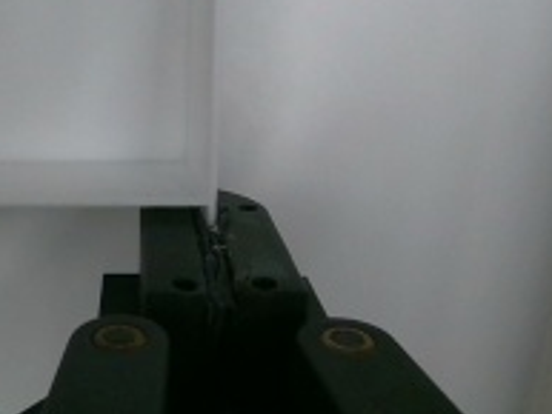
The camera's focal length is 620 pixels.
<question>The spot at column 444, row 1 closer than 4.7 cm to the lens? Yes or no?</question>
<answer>no</answer>
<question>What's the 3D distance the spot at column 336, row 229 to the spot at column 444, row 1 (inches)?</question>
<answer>1.8 in</answer>
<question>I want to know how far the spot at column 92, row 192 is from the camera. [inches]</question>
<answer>3.8 in</answer>
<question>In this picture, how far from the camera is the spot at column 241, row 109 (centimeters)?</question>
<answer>11.4 cm</answer>
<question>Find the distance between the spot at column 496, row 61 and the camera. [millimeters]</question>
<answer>123 mm</answer>
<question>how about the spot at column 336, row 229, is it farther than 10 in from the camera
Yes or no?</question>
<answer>no</answer>
